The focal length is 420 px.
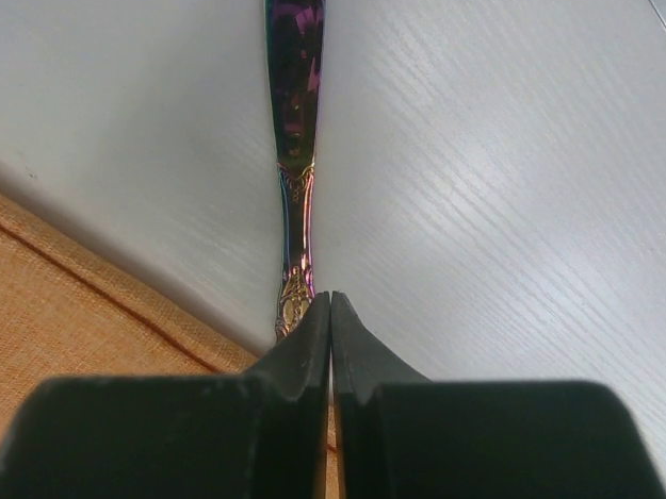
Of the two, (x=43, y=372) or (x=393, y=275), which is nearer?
(x=393, y=275)

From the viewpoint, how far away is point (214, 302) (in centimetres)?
18.0

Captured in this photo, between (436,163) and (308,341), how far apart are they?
88 mm

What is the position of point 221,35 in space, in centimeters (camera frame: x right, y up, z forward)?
(-3.7, 7.0, 13.6)

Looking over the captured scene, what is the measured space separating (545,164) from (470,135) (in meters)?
0.03

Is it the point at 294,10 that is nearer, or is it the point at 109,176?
the point at 294,10

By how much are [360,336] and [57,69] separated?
0.14 metres

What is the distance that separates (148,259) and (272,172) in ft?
0.21

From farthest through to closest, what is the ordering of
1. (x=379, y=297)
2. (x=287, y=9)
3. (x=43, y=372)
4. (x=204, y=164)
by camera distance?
(x=43, y=372)
(x=379, y=297)
(x=204, y=164)
(x=287, y=9)

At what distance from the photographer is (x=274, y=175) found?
6.14 inches

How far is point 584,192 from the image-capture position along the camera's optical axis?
0.16 meters

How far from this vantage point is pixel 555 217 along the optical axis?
0.16m

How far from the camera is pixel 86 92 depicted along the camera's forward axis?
5.70 inches

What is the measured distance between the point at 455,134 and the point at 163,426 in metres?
0.14

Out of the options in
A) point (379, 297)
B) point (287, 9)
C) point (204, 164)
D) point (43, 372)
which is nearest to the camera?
point (287, 9)

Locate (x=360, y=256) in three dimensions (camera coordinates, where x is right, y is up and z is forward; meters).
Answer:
(0.011, -0.003, 0.169)

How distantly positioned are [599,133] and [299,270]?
0.12 meters

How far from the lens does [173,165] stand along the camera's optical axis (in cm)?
15.5

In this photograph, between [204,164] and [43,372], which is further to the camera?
[43,372]

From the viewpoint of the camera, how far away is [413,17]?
13.3 centimetres

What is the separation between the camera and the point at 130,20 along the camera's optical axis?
5.31 inches

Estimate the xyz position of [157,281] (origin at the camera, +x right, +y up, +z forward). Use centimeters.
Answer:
(-7.5, -1.4, 17.6)

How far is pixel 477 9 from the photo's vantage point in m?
0.13
